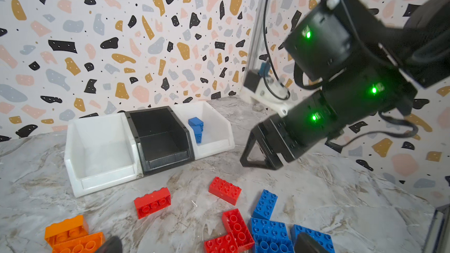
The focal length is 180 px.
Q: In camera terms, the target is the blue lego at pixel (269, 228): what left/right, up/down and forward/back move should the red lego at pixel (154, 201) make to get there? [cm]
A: 20.9 right, then 4.5 down, then 0.4 back
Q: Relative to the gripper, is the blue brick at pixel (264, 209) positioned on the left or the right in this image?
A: right
